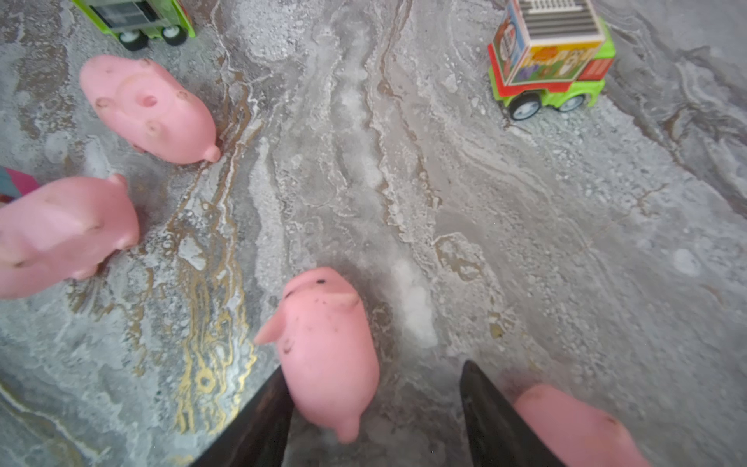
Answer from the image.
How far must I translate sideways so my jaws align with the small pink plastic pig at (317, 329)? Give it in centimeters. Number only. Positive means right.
-1.7
